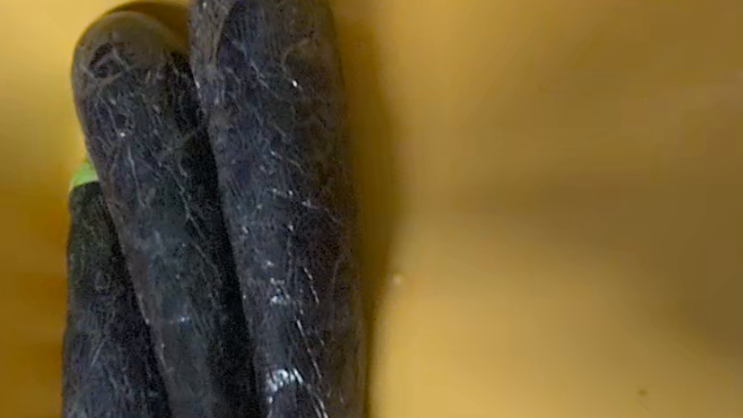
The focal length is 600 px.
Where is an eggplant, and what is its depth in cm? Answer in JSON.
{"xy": [264, 45], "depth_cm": 13.7}
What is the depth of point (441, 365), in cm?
15.8
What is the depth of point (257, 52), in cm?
13.7
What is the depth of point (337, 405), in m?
0.135
